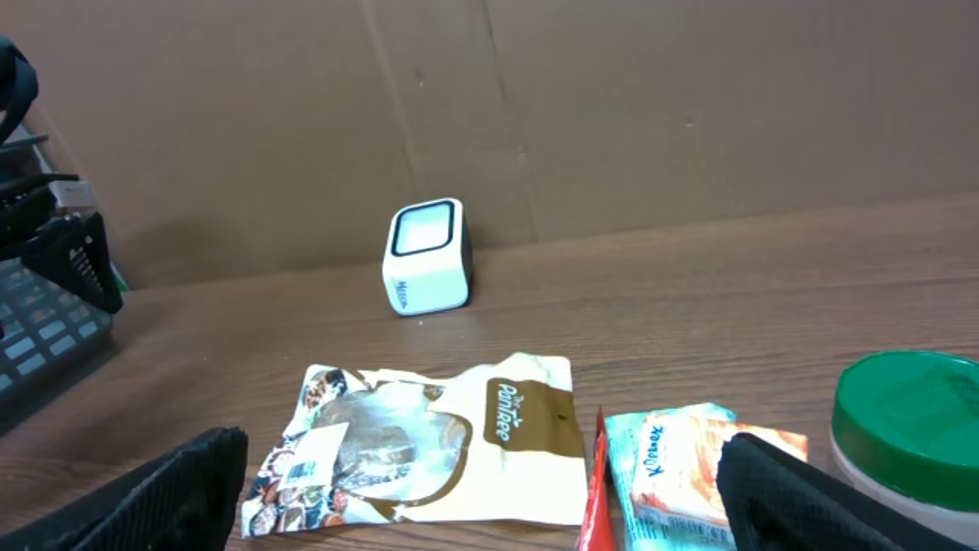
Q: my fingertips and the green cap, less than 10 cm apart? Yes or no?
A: No.
